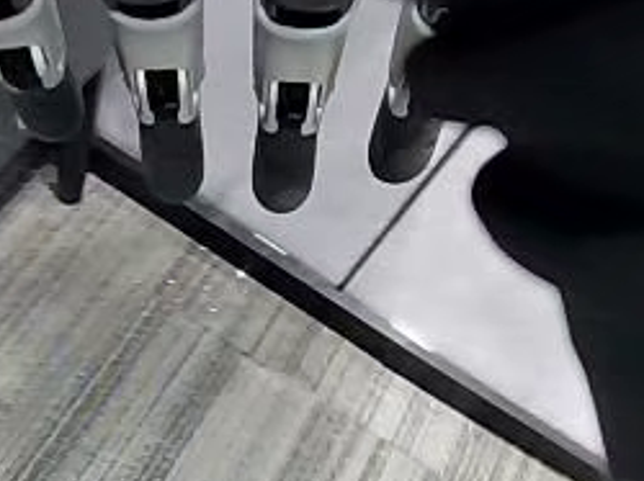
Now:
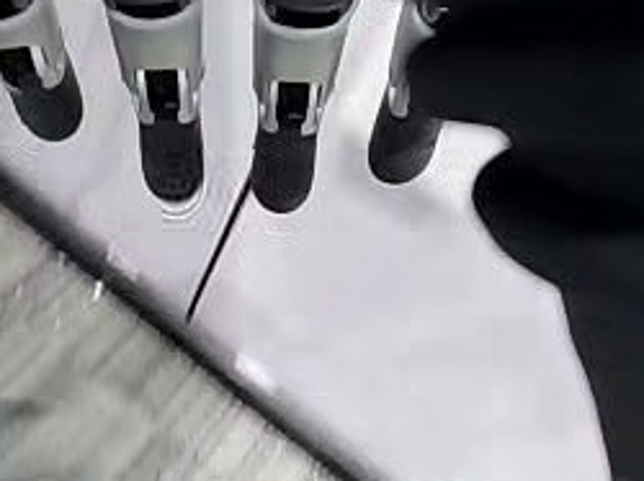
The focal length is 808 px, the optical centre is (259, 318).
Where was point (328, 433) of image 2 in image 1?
[478, 389]
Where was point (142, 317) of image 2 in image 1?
[285, 298]
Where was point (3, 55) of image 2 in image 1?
on the gripper
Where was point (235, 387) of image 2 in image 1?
[383, 356]
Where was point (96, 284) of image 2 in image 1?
[238, 271]
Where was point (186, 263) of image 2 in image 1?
[344, 234]
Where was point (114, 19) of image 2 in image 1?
on the gripper
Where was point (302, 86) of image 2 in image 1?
on the gripper
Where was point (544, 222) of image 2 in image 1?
on the gripper
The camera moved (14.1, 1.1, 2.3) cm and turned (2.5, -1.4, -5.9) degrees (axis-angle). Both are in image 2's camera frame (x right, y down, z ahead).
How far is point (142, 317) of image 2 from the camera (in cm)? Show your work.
Match in image 1: (285, 298)
Lens distortion: small
Without the rotation = (285, 298) rotated by (-2.5, 1.4, 5.9) degrees = (305, 337)
Disparity in x = 305 − 142 = 163 px
Pixels from centre = 305 − 259 = 46 px
Depth = (focal length × move right − pixels from centre × move ahead) ÷ disparity = (808 × 14.1 − 46 × 2.3) ÷ 163 = (11392.8 − 105.8) ÷ 163 = 11287 ÷ 163 = 69.2 cm
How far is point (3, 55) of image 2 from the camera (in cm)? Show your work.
Match in image 1: it moves with the camera, so can't triangulate
Depth ≈ 13.4 cm
